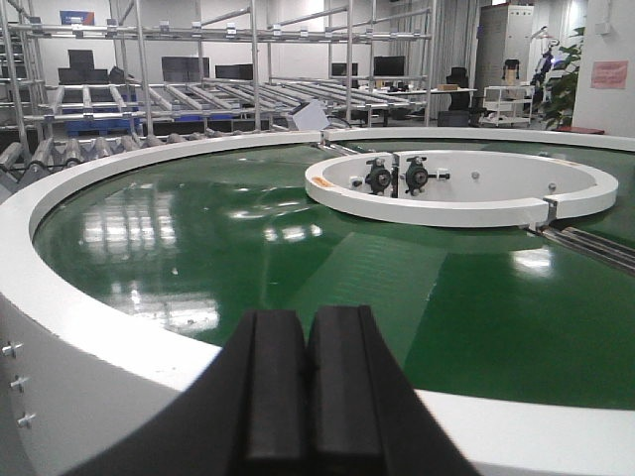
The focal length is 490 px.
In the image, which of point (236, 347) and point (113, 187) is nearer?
point (236, 347)

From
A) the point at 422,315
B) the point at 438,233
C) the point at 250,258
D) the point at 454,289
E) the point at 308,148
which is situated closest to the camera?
the point at 422,315

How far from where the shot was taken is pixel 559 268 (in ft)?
2.100

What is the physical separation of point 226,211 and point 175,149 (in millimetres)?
592

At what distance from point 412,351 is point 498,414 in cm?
14.2

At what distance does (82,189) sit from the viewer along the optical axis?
1058 millimetres

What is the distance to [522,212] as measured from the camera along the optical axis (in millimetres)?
789

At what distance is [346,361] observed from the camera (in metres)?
0.097

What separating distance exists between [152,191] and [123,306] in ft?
1.788

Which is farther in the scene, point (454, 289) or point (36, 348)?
point (454, 289)

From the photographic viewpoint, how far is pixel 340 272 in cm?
63.3

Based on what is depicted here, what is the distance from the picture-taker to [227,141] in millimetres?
1563

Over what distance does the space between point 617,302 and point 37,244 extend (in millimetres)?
765

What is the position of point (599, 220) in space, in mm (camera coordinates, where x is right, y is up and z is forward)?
(486, -5, 839)

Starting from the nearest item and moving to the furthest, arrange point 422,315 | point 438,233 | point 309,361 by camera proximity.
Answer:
point 309,361, point 422,315, point 438,233

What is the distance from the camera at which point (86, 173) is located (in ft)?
3.532

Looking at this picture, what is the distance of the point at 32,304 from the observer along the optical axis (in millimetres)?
459

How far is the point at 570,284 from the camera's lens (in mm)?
590

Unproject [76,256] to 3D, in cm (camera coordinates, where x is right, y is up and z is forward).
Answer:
(-32.8, -5.4, 69.0)

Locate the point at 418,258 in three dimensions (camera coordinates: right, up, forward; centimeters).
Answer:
(14.7, -5.6, 67.6)

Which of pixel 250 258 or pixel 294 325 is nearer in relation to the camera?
pixel 294 325

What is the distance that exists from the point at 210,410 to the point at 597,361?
45.0 cm

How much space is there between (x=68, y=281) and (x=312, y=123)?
160.1cm
